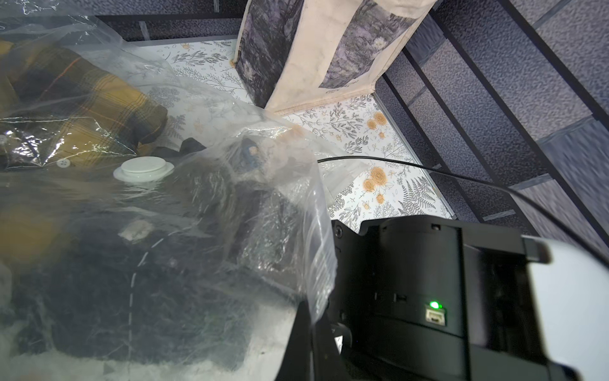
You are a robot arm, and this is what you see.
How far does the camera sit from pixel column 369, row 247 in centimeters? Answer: Approx. 13.2 cm.
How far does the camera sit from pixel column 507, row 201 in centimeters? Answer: Approx. 50.5 cm.
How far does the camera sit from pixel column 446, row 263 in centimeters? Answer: Approx. 10.2 cm.
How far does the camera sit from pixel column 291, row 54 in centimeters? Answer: Approx. 35.6 cm.
